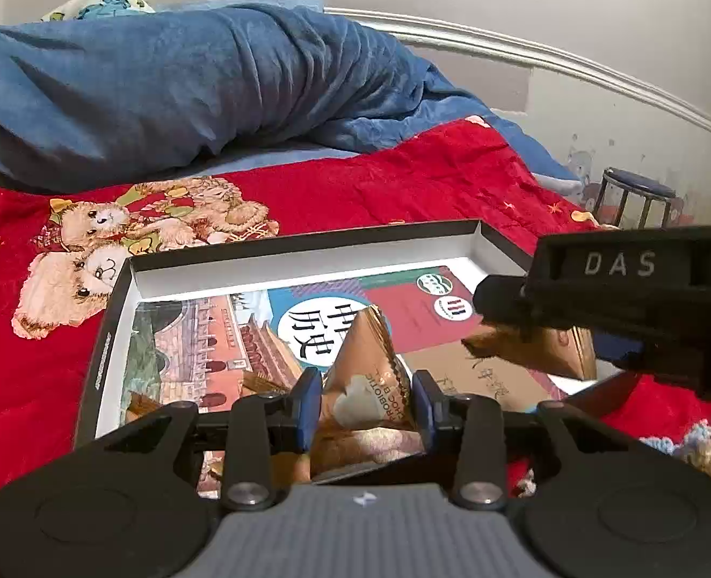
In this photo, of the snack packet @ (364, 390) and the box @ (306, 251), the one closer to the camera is the snack packet.
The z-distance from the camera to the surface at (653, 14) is 105.4 cm.
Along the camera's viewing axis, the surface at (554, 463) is 6.7 cm out.
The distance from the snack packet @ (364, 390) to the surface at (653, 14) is 200.9 cm.
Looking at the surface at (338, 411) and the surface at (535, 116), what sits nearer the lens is the surface at (338, 411).
